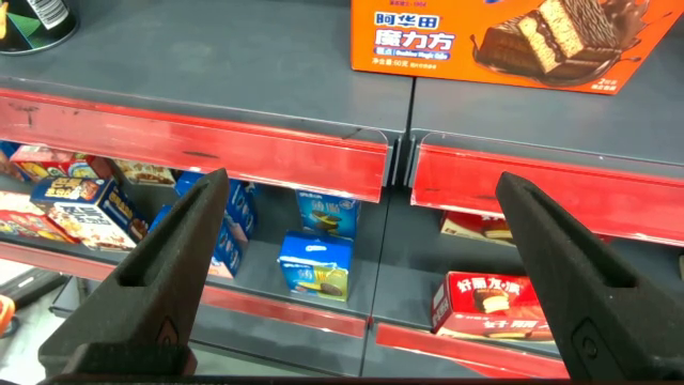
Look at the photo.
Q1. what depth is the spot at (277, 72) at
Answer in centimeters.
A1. About 25.2 cm

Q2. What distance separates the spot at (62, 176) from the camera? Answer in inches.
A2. About 21.2 in

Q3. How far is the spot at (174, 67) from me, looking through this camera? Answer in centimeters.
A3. About 25.9 cm

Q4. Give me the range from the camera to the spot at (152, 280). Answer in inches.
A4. About 3.1 in

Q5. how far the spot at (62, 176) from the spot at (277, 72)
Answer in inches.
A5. About 19.1 in

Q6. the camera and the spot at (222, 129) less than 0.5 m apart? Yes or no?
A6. Yes

